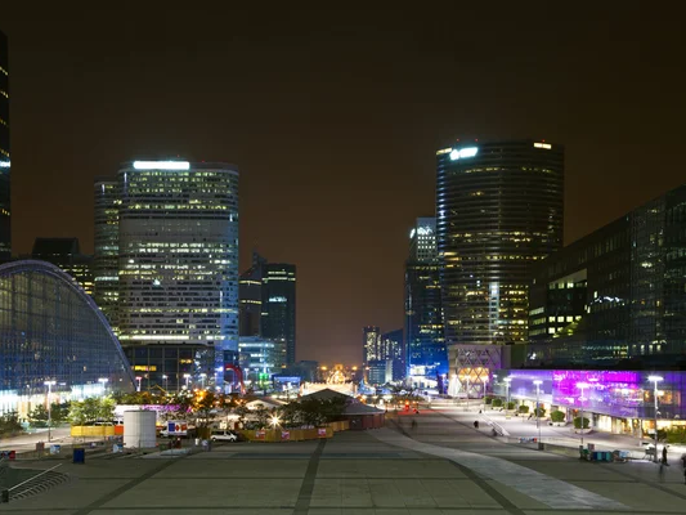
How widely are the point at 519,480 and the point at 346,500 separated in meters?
13.4

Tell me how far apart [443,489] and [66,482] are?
23.2m

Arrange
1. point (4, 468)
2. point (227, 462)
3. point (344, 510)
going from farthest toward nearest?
point (227, 462) > point (4, 468) > point (344, 510)

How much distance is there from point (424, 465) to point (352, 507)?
20615mm

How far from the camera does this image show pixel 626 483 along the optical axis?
60.3m

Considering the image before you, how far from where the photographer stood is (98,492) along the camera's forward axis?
55.8 meters

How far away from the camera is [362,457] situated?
7518 centimetres

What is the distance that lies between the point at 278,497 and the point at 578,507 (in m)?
15.7

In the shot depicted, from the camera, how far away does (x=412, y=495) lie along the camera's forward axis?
177 ft

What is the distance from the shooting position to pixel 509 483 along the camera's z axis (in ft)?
193

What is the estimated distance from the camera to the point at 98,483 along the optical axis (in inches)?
2360

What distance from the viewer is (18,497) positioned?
54.3 meters

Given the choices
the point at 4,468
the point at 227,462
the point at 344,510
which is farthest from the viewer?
the point at 227,462

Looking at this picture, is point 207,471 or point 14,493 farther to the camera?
point 207,471

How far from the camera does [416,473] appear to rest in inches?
2531

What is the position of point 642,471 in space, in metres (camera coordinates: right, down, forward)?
(20.60, 14.73, 67.43)

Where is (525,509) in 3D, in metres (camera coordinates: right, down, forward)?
(9.17, 12.63, 49.25)

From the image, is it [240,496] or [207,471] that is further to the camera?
[207,471]

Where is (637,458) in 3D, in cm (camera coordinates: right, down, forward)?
(2308, 1578, 7686)

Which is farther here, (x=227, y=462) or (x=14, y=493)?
(x=227, y=462)

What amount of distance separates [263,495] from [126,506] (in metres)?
7.63

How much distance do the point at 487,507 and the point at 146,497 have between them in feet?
60.4

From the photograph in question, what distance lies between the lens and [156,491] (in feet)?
184
